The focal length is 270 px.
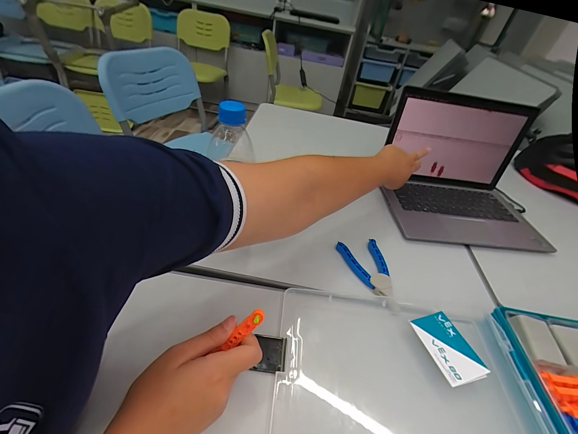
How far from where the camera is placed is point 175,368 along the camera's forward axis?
0.226m

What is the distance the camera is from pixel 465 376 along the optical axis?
28.7 centimetres

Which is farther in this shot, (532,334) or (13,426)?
(532,334)

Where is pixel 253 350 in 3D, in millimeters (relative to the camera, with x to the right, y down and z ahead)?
(-33, 123, 248)

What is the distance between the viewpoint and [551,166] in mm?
646

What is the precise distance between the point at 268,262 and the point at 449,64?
1.306 metres

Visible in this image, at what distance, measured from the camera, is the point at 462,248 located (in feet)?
1.582

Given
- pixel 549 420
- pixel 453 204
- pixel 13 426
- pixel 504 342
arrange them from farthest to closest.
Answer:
pixel 453 204
pixel 504 342
pixel 549 420
pixel 13 426

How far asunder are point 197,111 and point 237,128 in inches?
39.60

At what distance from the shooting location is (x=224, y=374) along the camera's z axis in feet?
0.751

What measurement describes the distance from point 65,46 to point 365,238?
6.948 feet

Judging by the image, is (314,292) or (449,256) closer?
(314,292)

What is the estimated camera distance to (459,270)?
1.500 feet

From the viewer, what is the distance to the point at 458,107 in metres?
0.527

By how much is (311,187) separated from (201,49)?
7.023ft

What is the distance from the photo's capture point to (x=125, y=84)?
3.183 ft

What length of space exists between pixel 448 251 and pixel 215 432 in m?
0.438

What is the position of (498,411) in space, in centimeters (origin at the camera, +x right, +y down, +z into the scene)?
(21.3, 19.7, 27.5)

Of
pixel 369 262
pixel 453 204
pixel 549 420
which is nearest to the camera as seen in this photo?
pixel 549 420

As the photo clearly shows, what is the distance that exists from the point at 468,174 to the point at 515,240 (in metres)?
0.180

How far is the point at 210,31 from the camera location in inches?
71.87

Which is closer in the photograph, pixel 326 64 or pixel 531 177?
pixel 531 177

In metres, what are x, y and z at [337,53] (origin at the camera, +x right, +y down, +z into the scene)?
(0.321, -1.077, 1.789)
